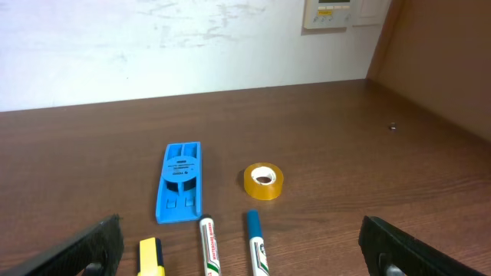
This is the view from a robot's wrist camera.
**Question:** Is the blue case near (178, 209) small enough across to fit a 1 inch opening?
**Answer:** no

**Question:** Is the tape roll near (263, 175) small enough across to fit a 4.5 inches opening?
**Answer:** yes

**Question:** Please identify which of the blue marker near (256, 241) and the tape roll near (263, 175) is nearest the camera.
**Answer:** blue marker

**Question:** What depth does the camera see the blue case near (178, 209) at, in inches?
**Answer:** 12.0

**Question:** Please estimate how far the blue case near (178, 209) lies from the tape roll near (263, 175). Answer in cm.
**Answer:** 12.5

